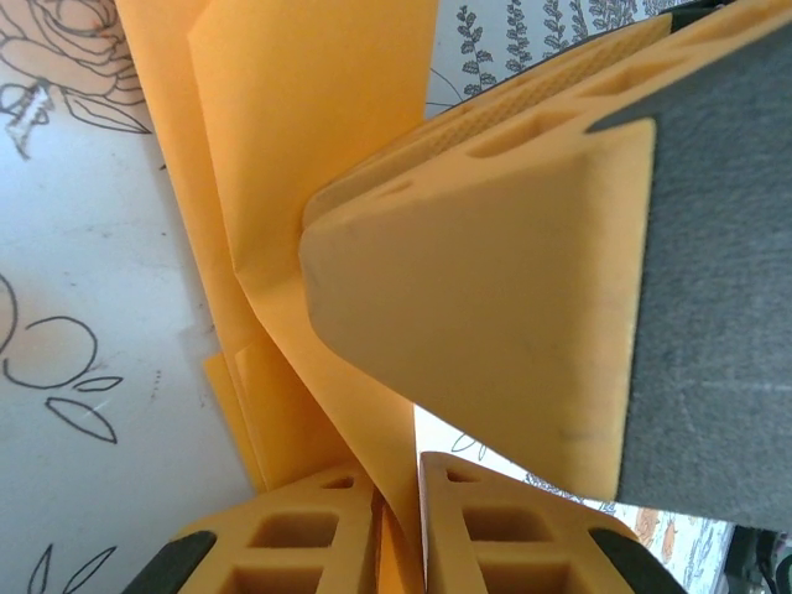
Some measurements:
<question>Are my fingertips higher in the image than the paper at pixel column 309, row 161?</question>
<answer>No.</answer>
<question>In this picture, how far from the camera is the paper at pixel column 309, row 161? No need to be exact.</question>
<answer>7 cm.</answer>
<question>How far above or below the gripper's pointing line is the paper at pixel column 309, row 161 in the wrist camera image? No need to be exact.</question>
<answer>6 cm up.</answer>
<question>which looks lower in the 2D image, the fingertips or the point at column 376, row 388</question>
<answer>The fingertips.</answer>
